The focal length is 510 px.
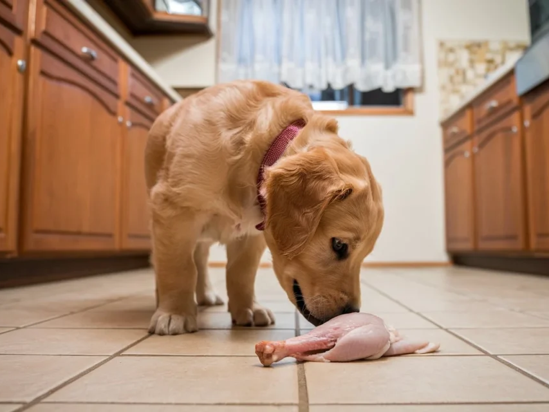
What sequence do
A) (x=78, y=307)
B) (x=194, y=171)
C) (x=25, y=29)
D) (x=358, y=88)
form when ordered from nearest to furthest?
1. (x=194, y=171)
2. (x=78, y=307)
3. (x=25, y=29)
4. (x=358, y=88)

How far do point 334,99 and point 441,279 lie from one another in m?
2.66

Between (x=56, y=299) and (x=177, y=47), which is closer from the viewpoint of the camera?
(x=56, y=299)

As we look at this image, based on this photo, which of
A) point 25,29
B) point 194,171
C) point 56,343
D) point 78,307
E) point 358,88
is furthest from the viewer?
point 358,88

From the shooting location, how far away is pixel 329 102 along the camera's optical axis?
5430 mm

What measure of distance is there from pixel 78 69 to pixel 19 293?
1348mm

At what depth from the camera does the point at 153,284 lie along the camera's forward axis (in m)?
3.10

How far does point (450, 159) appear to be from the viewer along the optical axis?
197 inches

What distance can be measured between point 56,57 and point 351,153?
81.4 inches

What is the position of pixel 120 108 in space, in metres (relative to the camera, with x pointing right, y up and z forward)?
(-1.09, 0.69, 3.59)

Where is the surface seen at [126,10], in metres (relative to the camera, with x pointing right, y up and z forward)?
(-1.37, 1.81, 4.73)

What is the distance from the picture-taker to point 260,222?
1.45 meters

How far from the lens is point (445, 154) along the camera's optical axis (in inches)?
203

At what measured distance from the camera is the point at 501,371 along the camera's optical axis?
944 mm

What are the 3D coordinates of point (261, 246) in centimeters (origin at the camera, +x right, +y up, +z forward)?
(-4, -14, 176)

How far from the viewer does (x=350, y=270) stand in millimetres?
1307

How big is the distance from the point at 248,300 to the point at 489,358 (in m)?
0.77

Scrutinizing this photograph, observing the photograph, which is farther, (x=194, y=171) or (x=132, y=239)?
(x=132, y=239)

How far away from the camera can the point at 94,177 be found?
3.25 metres

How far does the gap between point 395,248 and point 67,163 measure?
340 centimetres

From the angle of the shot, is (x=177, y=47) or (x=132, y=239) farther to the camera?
(x=177, y=47)

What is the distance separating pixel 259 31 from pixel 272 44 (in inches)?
7.2

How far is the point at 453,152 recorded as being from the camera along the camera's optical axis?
4.90 metres
